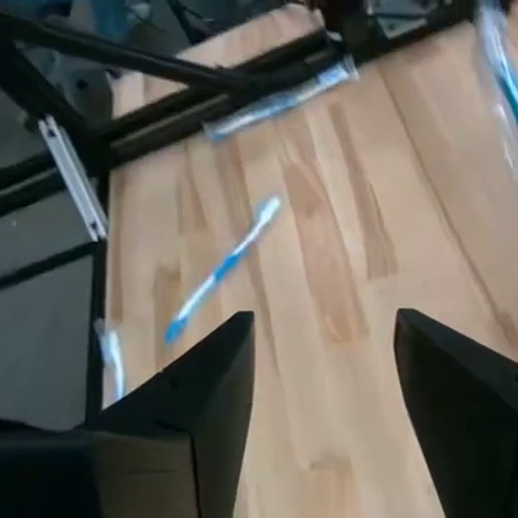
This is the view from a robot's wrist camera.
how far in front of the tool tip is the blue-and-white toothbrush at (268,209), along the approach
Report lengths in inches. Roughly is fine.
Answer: 15 in
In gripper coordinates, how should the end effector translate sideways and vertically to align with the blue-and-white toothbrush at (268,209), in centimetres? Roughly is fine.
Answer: left by 3 cm, down by 7 cm
